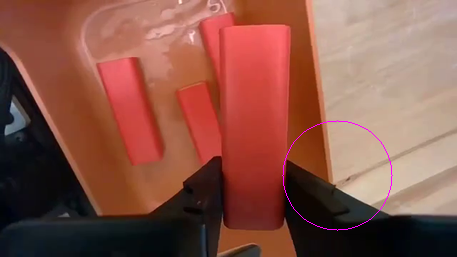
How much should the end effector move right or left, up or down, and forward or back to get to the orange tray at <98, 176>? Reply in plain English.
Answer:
Expressed in the hand's own frame, the displacement to the orange tray at <98, 176> is 9.3 cm to the left, 2.1 cm down and 2.8 cm forward.
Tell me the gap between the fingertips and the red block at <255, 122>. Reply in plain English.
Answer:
The gap between the jaw tips and the red block at <255, 122> is about 3.5 cm.
